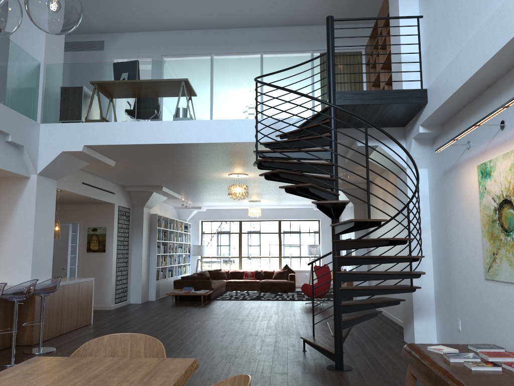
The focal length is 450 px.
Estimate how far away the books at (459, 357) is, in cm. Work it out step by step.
Opposite edges: (444, 358), (479, 357)
Physical span ≈ 30.0 cm
Span in the image = √((479 − 444)² + (358 − 357)²) = 35 px
Distance = focal length × physical span / span in the image = 450 × 30.0 / 35 = 385.7 cm
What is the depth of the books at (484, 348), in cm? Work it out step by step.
Opposite edges: (468, 349), (502, 347)
Physical span ≈ 31.2 cm
Span in the image = √((502 − 468)² + (349 − 347)²) = 34 px
Distance = focal length × physical span / span in the image = 450 × 31.2 / 34 = 412.9 cm
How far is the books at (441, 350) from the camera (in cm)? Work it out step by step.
Opposite edges: (427, 346), (458, 352)
Physical span ≈ 28.4 cm
Span in the image = √((458 − 427)² + (352 − 346)²) = 32 px
Distance = focal length × physical span / span in the image = 450 × 28.4 / 32 = 399.4 cm
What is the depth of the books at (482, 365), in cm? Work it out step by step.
Opposite edges: (464, 365), (501, 366)
Physical span ≈ 28.4 cm
Span in the image = √((501 − 464)² + (366 − 365)²) = 37 px
Distance = focal length × physical span / span in the image = 450 × 28.4 / 37 = 345.4 cm
